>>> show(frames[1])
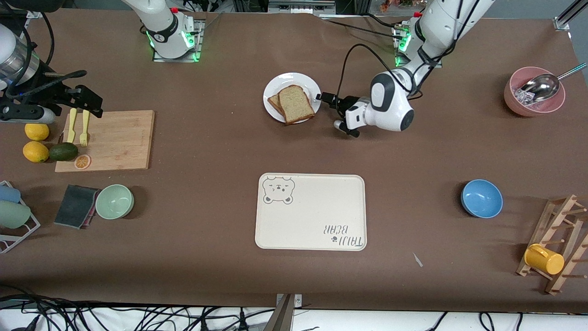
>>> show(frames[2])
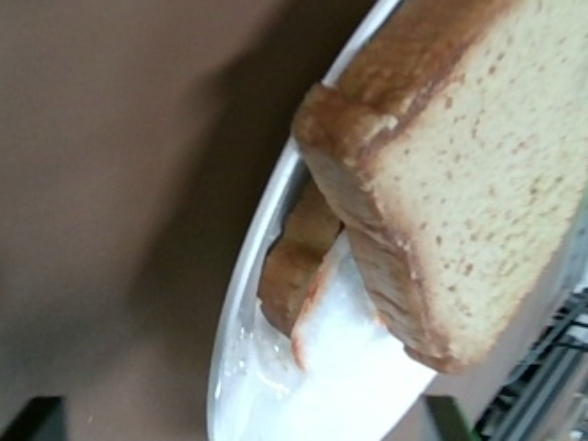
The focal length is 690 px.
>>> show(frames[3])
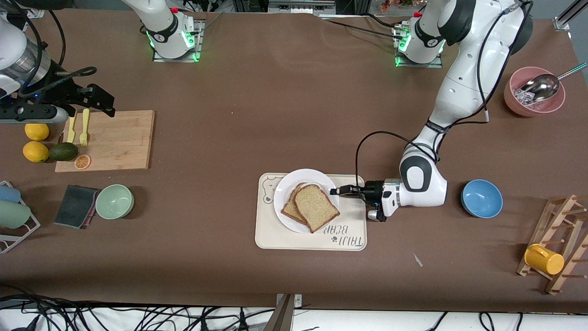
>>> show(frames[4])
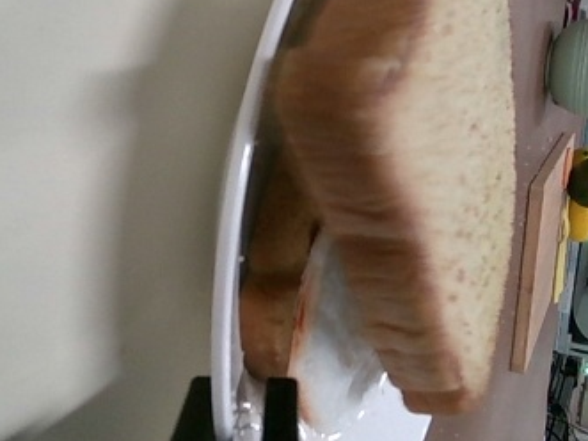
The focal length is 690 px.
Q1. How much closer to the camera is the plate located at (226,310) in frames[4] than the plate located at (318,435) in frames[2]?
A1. 14.0 cm

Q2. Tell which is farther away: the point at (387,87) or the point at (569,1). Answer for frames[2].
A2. the point at (569,1)

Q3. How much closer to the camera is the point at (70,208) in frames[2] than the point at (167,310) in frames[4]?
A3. 2.4 cm

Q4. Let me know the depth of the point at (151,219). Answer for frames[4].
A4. 15.9 cm

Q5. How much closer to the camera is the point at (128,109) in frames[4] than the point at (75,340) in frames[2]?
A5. 2.2 cm

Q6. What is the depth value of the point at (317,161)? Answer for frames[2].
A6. 14.4 cm

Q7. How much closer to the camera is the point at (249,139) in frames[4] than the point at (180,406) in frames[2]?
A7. 9.4 cm

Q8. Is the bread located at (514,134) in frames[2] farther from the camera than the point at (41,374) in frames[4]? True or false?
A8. true

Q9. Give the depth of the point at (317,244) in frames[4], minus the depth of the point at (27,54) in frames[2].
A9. 4.1 cm

